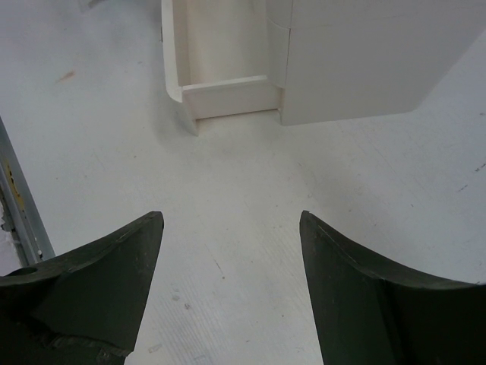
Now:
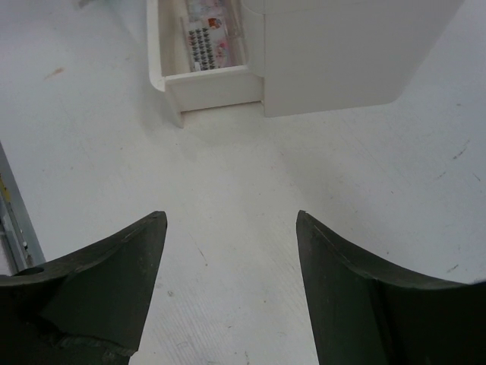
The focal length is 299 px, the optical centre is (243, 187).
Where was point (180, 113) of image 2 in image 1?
[195, 121]
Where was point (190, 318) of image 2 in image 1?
[208, 332]
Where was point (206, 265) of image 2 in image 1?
[222, 277]
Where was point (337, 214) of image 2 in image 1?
[355, 227]
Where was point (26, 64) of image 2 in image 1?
[37, 67]
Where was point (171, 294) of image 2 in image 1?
[188, 307]
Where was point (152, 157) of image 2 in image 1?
[166, 166]
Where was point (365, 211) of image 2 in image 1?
[384, 224]
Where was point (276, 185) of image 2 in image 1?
[294, 196]
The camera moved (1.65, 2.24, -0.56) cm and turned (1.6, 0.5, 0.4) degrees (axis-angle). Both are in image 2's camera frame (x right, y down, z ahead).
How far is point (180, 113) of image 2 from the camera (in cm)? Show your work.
Match in image 1: (195, 121)
Lens distortion: small
Corrected for the turn = (195, 121) rotated by (-1.6, -0.5, -0.4) degrees = (192, 130)
Disparity in y = 130 - 113 = 17 px
Pixels from centre = 130 - 187 = -57 px
Depth = (focal length * move down - pixels from centre * move ahead) / disparity = (299 * 2.24 - (-57) * (-0.56)) / 17 = (669.76 - 31.92) / 17 = 637.84 / 17 = 37.5 cm
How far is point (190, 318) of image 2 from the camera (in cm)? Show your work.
Match in image 1: (208, 332)
Lens distortion: small
Corrected for the turn = (208, 332) rotated by (-1.6, -0.5, -0.4) degrees = (206, 343)
Disparity in y = 343 - 318 = 25 px
Pixels from centre = 343 - 187 = 156 px
Depth = (focal length * move down - pixels from centre * move ahead) / disparity = (299 * 2.24 - 156 * (-0.56)) / 25 = (669.76 - (-87.36)) / 25 = 757.12 / 25 = 30.3 cm
